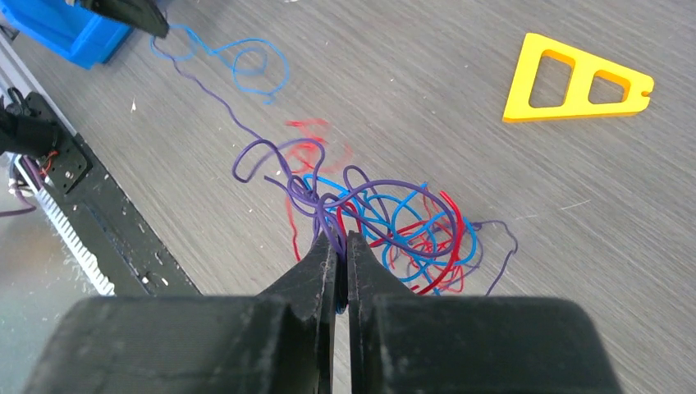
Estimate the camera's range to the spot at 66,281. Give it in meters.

Approx. 0.538 m

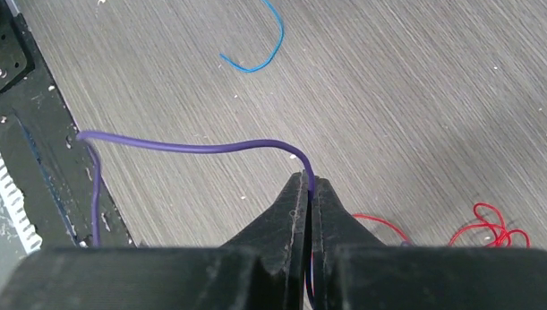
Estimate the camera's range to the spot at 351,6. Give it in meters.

Approx. 0.331 m

